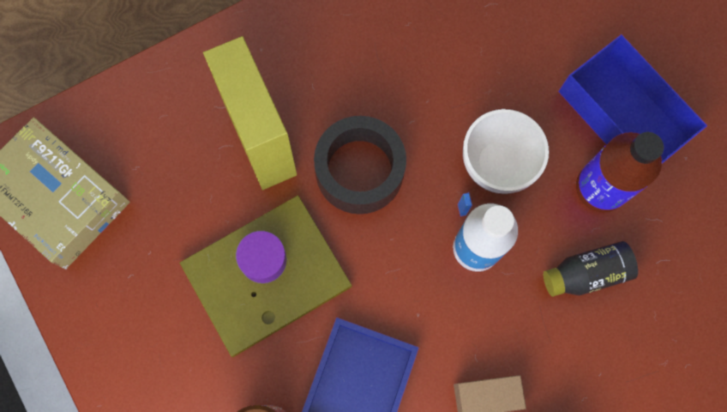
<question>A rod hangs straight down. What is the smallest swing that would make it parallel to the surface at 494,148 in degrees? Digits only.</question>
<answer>90</answer>
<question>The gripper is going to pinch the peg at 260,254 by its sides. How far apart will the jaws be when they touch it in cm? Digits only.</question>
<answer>5.3</answer>
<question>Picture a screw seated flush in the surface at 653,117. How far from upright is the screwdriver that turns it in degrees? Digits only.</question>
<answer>0</answer>
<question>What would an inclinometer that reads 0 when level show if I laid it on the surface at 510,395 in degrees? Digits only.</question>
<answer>0</answer>
